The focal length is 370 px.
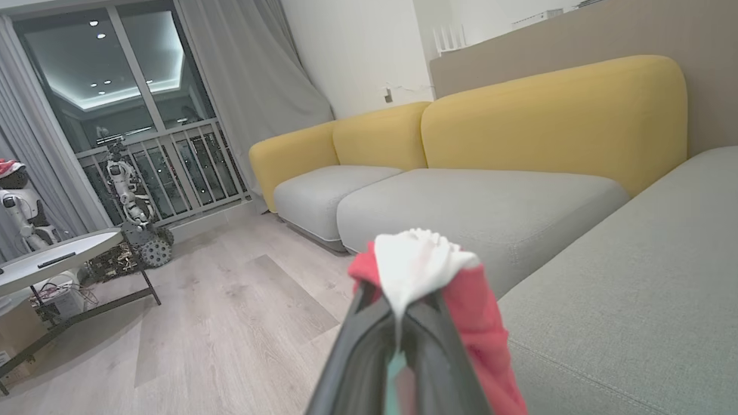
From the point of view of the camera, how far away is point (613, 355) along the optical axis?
1.518 feet

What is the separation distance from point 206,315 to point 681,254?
74.29 inches

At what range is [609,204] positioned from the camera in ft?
3.30

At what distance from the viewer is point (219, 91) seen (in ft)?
11.71

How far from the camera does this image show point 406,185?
5.216 feet

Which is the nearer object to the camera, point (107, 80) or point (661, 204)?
point (661, 204)

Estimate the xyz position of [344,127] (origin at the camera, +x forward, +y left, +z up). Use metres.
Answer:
(2.929, 0.193, 0.632)

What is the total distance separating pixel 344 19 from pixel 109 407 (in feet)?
9.18

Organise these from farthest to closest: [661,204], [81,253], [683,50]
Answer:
1. [81,253]
2. [683,50]
3. [661,204]

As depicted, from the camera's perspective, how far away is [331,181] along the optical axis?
2.20 m

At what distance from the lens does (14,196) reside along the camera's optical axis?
2491 mm

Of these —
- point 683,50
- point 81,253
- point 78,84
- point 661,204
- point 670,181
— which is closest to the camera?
point 661,204

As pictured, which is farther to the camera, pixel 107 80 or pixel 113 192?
pixel 107 80

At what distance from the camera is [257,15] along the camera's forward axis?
11.789 feet

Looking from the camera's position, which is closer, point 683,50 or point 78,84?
point 683,50

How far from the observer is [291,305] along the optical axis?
167.0cm

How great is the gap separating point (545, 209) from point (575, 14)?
2.913 ft

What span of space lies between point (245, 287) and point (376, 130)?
1241mm

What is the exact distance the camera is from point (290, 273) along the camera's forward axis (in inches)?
80.17

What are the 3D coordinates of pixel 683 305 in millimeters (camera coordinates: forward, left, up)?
(474, -451, -142)

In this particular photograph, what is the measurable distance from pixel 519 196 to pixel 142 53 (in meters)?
3.79

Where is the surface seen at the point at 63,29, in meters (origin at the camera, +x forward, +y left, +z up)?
(3.274, 2.587, 1.514)

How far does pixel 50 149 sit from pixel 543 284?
12.343 feet
